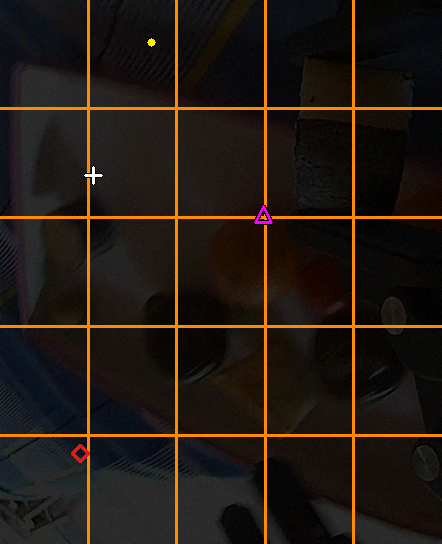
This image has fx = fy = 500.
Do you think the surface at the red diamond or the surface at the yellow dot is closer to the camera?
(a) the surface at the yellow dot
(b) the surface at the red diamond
(a) the surface at the yellow dot
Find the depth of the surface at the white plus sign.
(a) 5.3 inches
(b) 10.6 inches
(b) 10.6 inches
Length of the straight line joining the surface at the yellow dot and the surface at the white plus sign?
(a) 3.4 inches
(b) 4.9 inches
(a) 3.4 inches
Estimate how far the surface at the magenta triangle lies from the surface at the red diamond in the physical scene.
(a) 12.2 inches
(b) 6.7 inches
(a) 12.2 inches
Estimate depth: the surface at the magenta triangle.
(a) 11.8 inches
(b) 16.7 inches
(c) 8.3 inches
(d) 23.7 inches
(c) 8.3 inches
